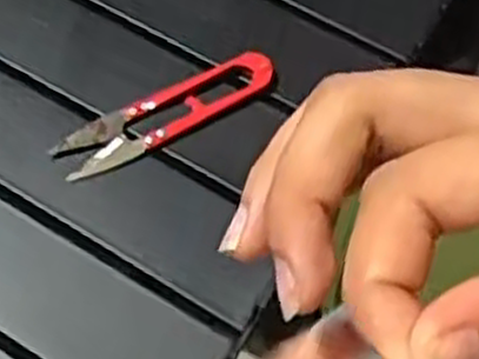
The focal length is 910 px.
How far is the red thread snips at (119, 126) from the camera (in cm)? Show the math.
Opposite edges: (53, 158), (271, 60)
Real size ≈ 12.3 cm
Apparent size = √((271 − 53)² + (158 − 60)²) = 239 px
Distance = focal length × real size / apparent size = 910 × 12.3 / 239 = 46.8 cm
